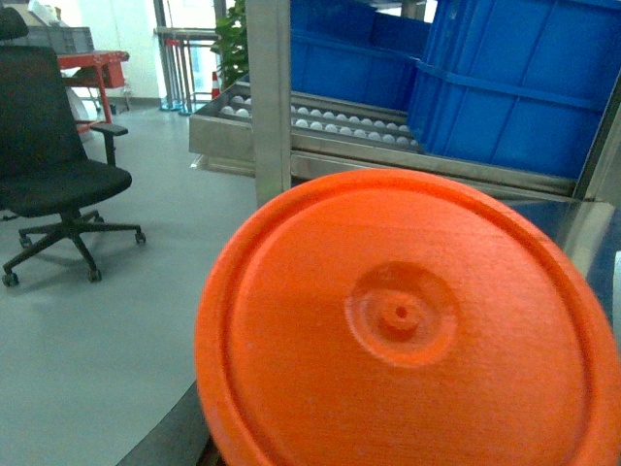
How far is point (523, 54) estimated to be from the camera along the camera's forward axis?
71.5 cm

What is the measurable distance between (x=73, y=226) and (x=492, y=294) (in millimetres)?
2242

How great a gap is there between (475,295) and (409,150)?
771mm

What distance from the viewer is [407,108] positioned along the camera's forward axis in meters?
1.23

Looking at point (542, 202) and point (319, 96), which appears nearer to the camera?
point (542, 202)

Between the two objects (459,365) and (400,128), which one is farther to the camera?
(400,128)

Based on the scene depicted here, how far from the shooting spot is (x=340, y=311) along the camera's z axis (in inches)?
3.49

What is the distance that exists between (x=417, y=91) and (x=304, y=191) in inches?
38.38

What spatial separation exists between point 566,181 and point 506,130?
0.514ft

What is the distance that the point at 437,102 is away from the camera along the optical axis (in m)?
0.81

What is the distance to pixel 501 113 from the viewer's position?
0.76m

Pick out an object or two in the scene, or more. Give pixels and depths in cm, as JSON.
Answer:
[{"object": "orange disc", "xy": [408, 320], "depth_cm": 8.8}]

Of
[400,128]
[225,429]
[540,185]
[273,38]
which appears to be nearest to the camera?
[225,429]

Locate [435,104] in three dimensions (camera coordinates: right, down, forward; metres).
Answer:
(0.247, -0.288, 0.818)

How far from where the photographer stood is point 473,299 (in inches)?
3.54

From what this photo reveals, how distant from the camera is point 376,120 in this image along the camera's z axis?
1153 millimetres

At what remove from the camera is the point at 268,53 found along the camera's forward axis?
63.2cm

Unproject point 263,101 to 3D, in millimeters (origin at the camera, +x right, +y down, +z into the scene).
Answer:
(-92, -239, 666)
